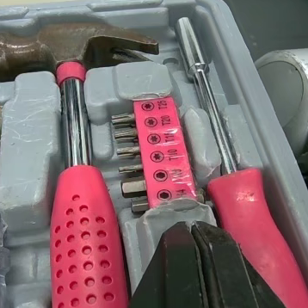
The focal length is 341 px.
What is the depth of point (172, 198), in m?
0.109
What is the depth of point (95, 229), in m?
0.101
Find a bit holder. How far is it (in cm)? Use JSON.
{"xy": [157, 156], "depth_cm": 11.6}
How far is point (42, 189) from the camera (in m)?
0.109
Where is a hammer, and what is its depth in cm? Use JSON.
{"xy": [77, 250], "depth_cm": 9.7}
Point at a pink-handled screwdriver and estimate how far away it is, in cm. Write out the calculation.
Location: (263, 241)
Endpoints: (224, 227), (268, 209)
Apparent size = √((268 − 224)² + (227 − 209)²) = 48 px
True size ≈ 1.5 cm
Distance from the camera = focal length × true size / apparent size = 341 × 1.5 / 48 = 10.7 cm
